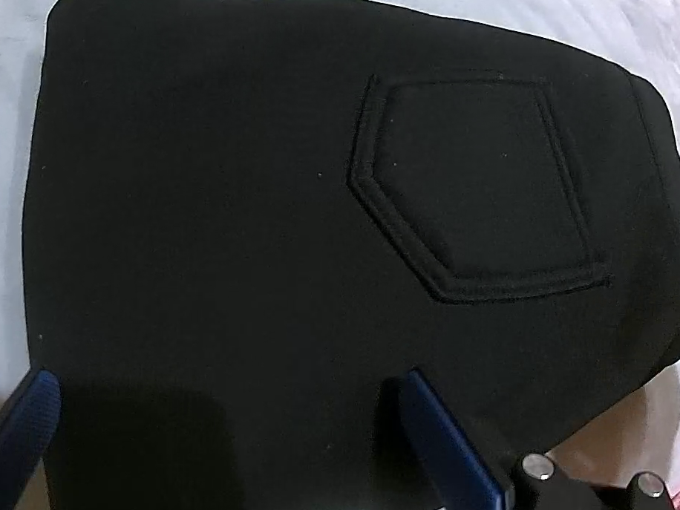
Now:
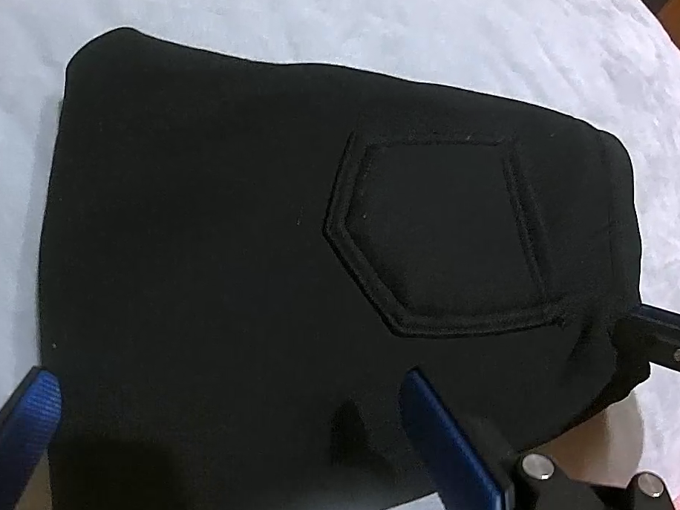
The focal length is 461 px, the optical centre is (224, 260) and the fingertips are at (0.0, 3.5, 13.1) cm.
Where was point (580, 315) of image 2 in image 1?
[629, 275]
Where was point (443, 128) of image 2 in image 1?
[472, 65]
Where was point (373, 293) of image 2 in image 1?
[410, 253]
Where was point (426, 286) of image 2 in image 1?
[468, 244]
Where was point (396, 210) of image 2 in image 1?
[429, 165]
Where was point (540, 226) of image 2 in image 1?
[582, 176]
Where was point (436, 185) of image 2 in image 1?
[473, 132]
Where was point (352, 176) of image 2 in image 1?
[377, 120]
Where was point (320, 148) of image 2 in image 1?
[333, 90]
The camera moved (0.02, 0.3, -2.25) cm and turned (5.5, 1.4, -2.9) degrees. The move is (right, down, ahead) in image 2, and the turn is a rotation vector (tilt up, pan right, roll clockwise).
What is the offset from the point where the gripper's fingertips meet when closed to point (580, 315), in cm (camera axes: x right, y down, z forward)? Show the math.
Match in image 1: (629, 275)
Lens distortion: too large to triangulate
Estimated depth ≈ 14.8 cm
Right of the camera ≈ 14.8 cm
Down from the camera ≈ 2.3 cm
Offset = (right, down, depth) - fingertips = (14.8, 2.3, 14.8) - (0.0, 3.5, 13.1) = (14.8, -1.2, 1.7) cm
Is that point where the fingertips would close? no
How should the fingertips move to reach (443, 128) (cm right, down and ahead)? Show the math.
Match in image 1: (472, 65)
Lens distortion: too large to triangulate
Estimated depth ≈ 16.8 cm
Right of the camera ≈ 9.0 cm
Down from the camera ≈ -5.4 cm
Offset = (right, down, depth) - fingertips = (9.0, -5.4, 16.8) - (0.0, 3.5, 13.1) = (9.0, -8.9, 3.7) cm
Is that point where the fingertips would close? no
